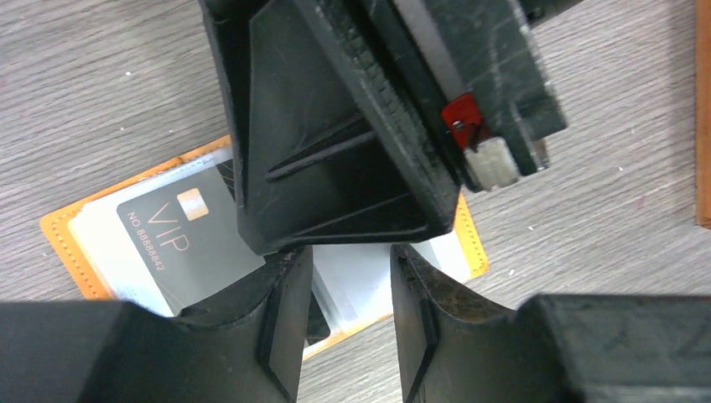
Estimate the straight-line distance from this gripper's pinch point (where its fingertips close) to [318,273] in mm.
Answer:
17

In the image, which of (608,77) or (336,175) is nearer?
(336,175)

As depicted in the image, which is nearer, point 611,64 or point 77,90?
point 77,90

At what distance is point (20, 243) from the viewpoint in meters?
0.140

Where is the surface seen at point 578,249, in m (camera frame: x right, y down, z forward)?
(0.115, 0.023, 0.185)

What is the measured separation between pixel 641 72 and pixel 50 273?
28.0 centimetres

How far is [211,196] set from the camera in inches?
5.45

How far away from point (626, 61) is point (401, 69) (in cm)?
16.8

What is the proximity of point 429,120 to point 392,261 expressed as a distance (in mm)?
72

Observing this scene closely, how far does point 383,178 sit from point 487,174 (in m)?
0.029

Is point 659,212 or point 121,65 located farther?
point 659,212

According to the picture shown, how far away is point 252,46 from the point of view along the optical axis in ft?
0.266

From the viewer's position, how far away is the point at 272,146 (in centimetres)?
9.5

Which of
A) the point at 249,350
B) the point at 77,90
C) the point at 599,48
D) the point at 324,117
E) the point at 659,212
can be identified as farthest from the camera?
the point at 659,212

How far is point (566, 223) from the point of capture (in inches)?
7.13

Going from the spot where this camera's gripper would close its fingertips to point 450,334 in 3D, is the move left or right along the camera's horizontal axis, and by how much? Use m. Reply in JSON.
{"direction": "right", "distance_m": 0.018}

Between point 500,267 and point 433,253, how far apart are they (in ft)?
0.145

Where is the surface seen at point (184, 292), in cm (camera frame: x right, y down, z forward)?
(-6.7, 3.5, 14.2)

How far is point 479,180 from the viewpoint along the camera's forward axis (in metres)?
0.069

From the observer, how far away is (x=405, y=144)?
6.7 centimetres

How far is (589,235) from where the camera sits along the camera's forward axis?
18.5 centimetres

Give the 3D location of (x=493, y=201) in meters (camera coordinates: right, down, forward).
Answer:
(0.066, -0.001, 0.172)

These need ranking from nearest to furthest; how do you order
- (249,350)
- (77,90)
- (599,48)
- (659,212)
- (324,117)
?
1. (249,350)
2. (324,117)
3. (77,90)
4. (599,48)
5. (659,212)

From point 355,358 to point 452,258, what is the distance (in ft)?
0.218

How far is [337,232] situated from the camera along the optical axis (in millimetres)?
99

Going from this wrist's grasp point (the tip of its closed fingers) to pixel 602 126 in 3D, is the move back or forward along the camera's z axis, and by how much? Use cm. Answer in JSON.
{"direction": "forward", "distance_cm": 2.7}

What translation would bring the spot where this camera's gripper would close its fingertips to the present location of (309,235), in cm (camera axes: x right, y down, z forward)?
(-1.1, -0.9, -4.3)
